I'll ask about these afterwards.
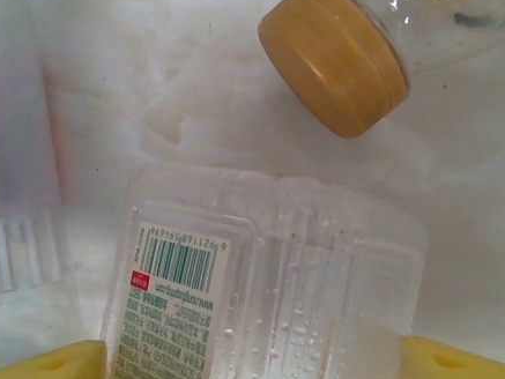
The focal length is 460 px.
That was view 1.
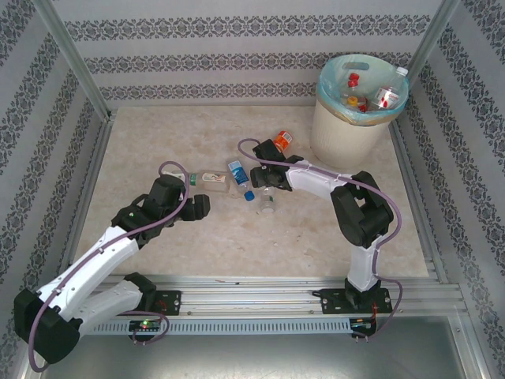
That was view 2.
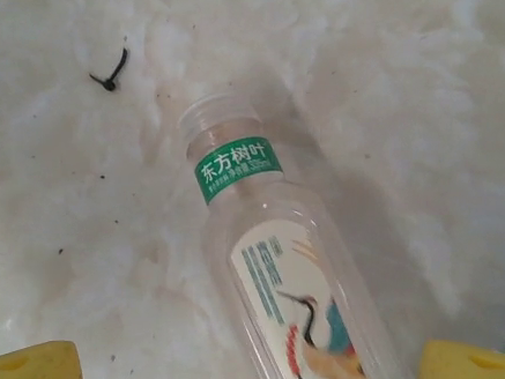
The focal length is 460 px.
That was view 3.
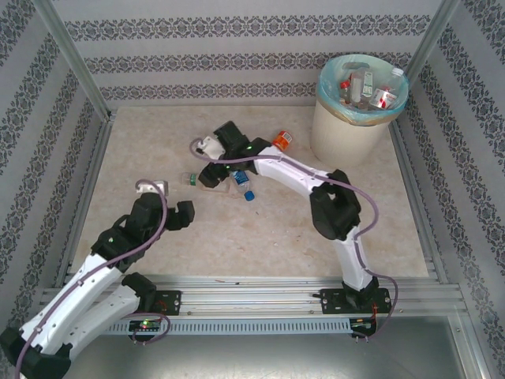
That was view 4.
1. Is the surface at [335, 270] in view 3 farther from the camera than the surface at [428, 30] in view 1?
Yep
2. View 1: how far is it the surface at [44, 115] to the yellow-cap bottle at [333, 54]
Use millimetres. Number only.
97
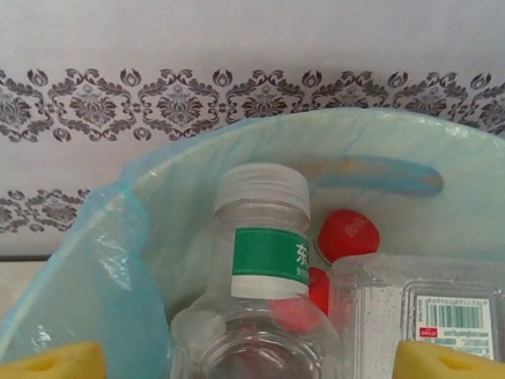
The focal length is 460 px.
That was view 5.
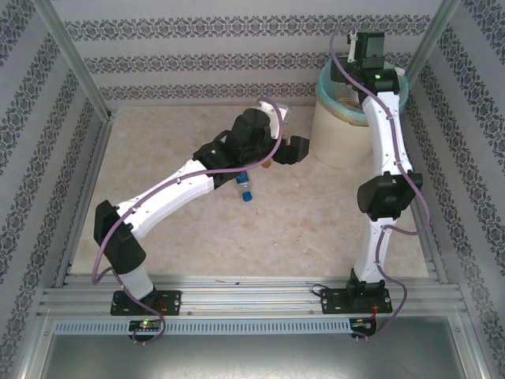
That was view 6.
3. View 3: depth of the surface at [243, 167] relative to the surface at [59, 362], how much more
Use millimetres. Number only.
117
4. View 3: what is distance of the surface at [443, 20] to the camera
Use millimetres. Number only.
267
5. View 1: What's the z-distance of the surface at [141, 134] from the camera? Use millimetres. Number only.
145
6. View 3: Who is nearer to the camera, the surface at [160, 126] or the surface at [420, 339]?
surface at [420, 339]
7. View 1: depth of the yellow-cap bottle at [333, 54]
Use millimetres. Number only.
103
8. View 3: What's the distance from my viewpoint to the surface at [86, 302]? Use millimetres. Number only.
241
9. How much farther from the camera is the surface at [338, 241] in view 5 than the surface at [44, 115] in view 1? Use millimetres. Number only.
86
